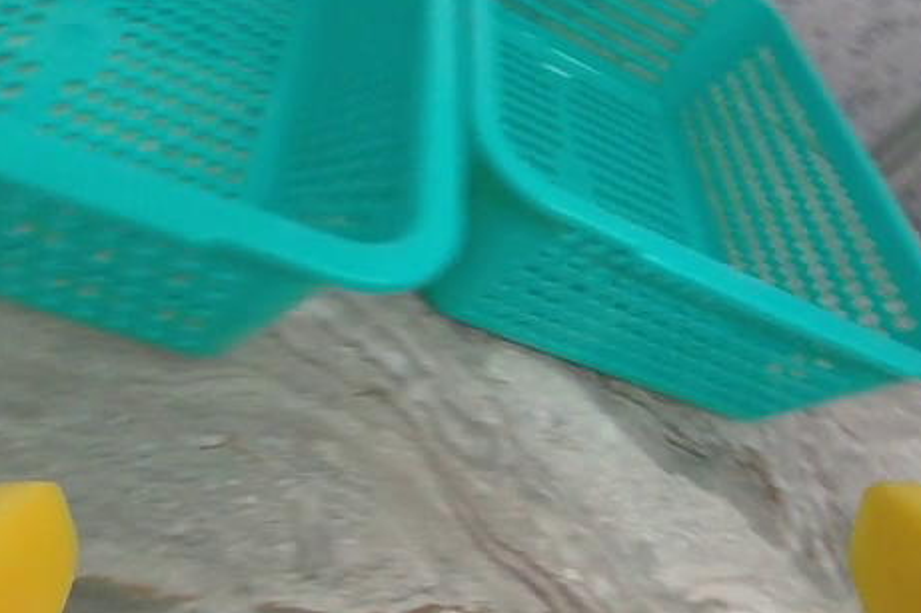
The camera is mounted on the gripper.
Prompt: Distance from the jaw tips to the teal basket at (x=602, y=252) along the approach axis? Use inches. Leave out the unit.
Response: 7.0

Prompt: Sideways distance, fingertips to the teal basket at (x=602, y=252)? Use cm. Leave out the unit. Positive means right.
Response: 5.0

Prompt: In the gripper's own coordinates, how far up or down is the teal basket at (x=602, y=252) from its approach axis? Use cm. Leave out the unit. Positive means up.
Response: -5.4

